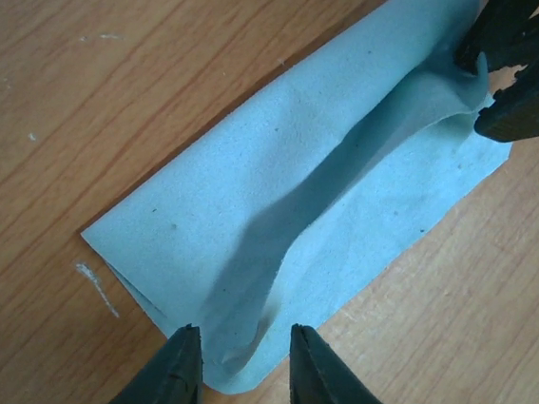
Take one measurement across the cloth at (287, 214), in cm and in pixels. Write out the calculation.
True size: about 13.0 cm
Edge pixels: (153, 322), (483, 57)
Size in the image = sqrt((483 - 153)^2 + (322 - 57)^2) = 423 px
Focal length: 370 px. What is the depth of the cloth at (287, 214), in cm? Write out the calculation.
Depth = focal length * true size / size in the image = 370 * 13.0 / 423 = 11.4 cm
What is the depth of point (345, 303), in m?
0.118
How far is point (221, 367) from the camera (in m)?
0.109
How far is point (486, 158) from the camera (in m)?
0.127
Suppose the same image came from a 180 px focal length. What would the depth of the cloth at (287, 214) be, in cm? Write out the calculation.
Depth = focal length * true size / size in the image = 180 * 13.0 / 423 = 5.5 cm
